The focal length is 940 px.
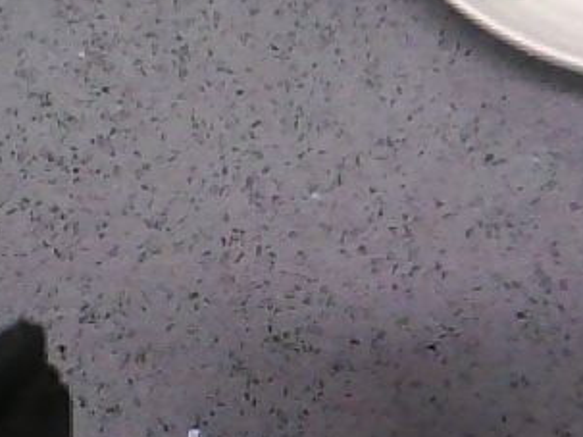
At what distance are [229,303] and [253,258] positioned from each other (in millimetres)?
16

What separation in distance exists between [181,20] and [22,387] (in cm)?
24.9

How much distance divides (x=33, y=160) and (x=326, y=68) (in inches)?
4.01

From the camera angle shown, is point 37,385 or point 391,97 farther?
point 391,97

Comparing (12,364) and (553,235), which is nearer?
(12,364)

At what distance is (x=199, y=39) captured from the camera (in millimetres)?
328

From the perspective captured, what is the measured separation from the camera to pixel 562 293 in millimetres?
282

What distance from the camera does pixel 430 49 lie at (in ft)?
1.040

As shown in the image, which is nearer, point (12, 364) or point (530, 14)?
point (12, 364)

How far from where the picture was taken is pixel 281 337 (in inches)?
11.37

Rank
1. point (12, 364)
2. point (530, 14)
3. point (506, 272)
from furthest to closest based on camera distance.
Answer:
point (530, 14)
point (506, 272)
point (12, 364)

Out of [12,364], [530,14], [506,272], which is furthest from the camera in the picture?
[530,14]

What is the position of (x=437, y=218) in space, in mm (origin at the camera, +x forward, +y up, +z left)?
(295, 0, -46)

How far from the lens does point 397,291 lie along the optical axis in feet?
0.948

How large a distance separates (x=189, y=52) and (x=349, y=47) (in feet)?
0.181

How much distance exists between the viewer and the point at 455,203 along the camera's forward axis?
0.973ft

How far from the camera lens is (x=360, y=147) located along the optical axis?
30.7 cm

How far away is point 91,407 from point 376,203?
106 mm

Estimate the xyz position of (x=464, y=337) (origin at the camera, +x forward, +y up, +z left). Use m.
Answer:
(0.281, -0.036, -0.052)

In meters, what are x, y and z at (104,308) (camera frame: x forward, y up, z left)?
(0.299, -0.028, 0.058)

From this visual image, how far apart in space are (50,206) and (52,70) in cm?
5.0

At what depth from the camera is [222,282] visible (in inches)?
11.71

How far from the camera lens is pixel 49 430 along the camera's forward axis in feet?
0.344
